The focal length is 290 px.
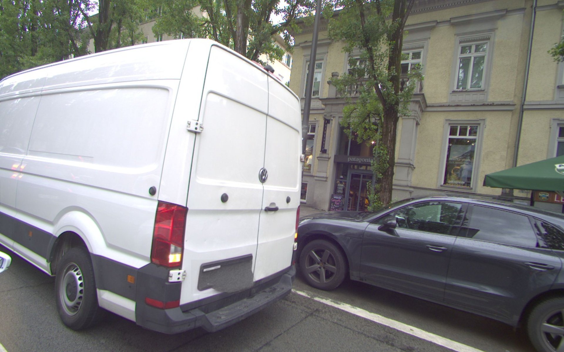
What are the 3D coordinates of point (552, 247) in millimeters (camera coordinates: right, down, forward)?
(2949, 673, 3173)

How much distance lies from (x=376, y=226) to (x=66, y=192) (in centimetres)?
362

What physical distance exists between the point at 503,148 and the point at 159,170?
584 inches

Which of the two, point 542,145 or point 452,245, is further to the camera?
point 542,145

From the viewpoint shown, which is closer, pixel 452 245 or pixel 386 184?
pixel 452 245

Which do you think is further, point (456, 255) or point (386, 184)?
point (386, 184)

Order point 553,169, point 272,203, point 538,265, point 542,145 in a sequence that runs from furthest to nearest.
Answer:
point 542,145
point 553,169
point 538,265
point 272,203

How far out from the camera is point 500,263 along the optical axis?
3.28 m

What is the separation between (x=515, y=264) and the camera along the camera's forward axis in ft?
10.5

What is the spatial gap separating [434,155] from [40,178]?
14.7 m

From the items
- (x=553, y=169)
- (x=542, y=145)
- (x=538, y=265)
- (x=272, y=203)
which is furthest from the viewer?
(x=542, y=145)

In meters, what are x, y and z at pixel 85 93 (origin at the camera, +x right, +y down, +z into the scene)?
(-1.95, -0.86, 2.85)

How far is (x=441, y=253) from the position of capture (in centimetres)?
356

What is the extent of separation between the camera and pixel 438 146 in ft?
45.5

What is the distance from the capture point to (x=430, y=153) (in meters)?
14.0

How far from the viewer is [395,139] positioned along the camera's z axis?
8688 millimetres

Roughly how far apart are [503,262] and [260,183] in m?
2.88

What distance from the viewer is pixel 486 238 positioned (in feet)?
11.3

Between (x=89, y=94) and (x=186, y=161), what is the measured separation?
1565 mm

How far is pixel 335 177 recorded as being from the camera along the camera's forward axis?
15.1 metres

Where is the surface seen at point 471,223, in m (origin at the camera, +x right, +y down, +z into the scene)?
(2.32, 0.47, 3.56)

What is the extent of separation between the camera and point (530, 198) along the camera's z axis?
12.0 m

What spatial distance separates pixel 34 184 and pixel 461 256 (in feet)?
15.8
